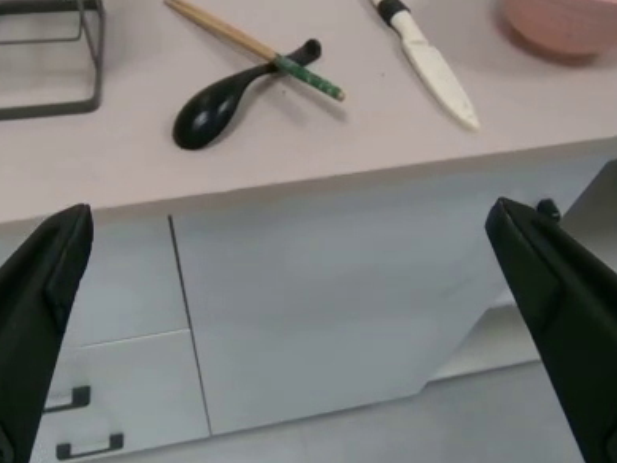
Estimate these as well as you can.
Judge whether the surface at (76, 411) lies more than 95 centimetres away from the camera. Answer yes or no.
no

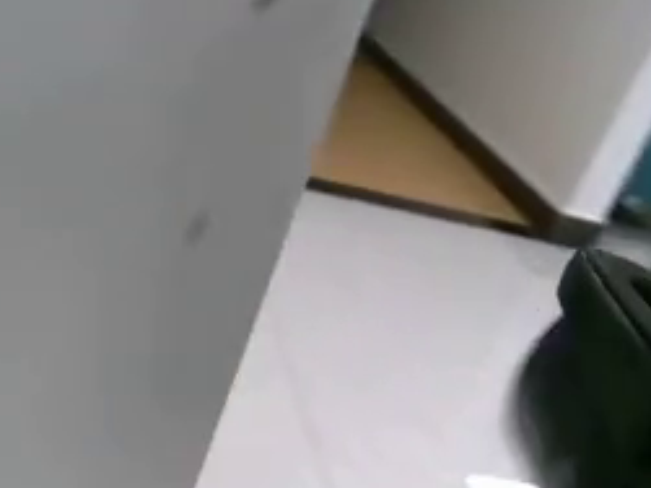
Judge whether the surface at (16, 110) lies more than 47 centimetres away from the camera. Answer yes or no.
no

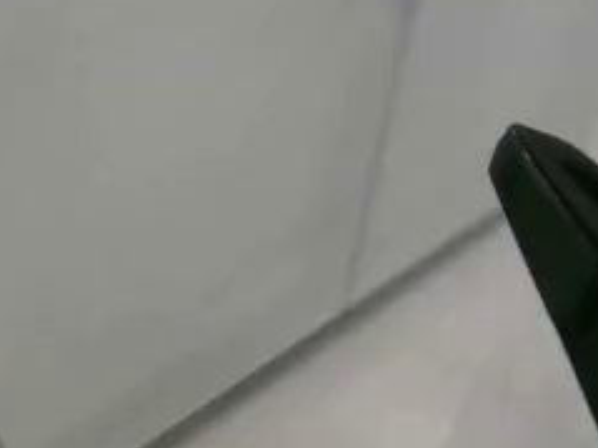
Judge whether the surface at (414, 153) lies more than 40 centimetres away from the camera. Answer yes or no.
yes

